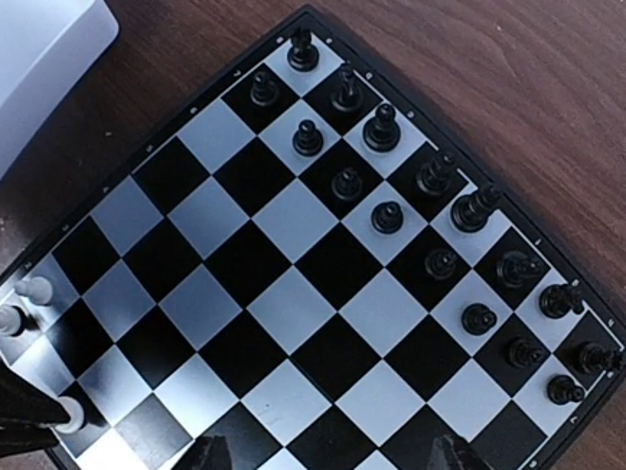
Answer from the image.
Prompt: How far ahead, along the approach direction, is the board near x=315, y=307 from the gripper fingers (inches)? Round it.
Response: 5 in

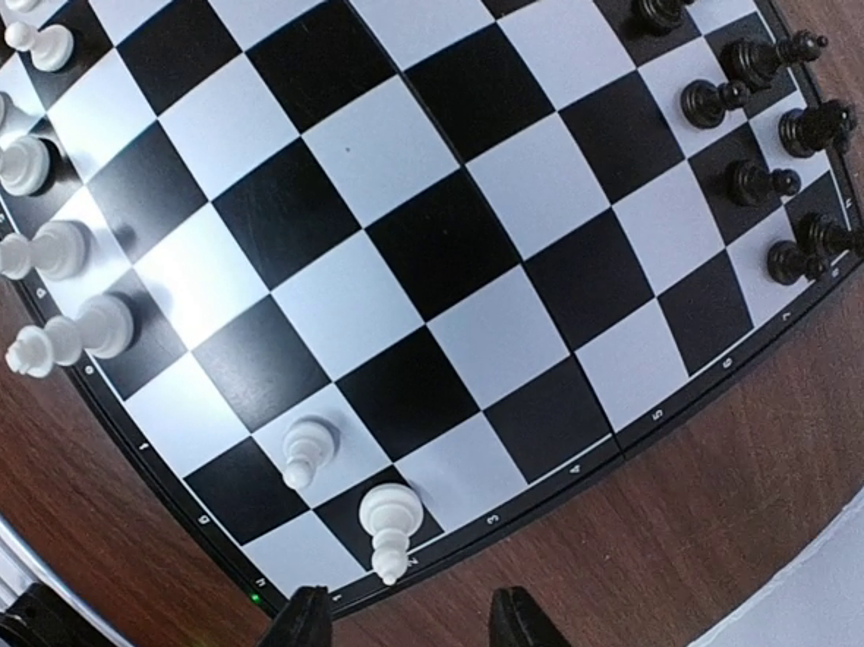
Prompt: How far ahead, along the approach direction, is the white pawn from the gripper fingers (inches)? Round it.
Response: 2 in

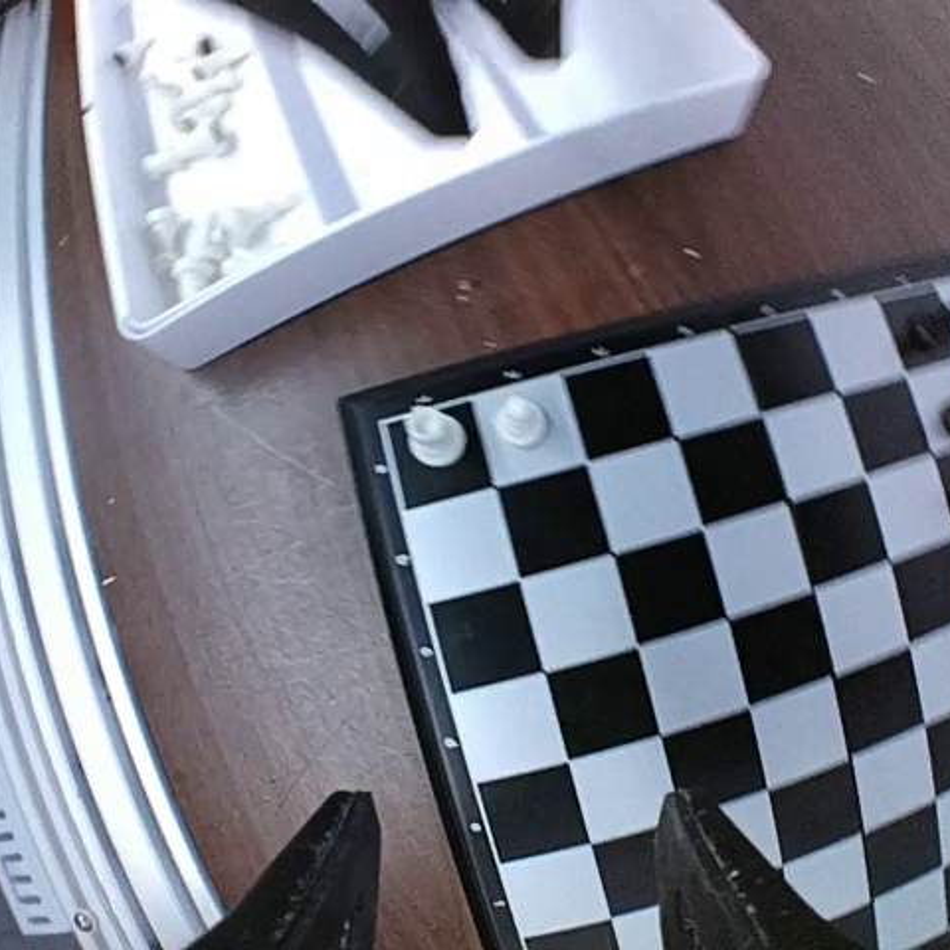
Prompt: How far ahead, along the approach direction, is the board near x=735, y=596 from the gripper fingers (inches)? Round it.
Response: 5 in

